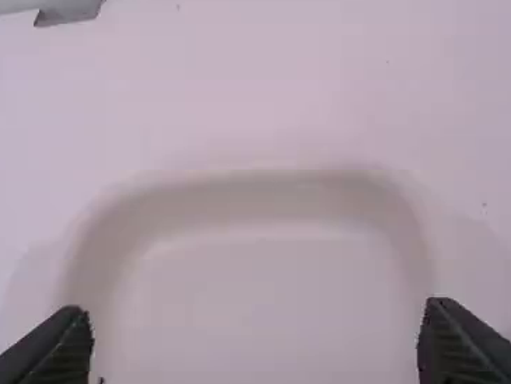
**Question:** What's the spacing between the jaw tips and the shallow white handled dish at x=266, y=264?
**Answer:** around 21.2 centimetres

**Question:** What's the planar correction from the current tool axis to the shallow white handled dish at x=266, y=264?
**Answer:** 0.6 centimetres to the right and 12.5 centimetres down

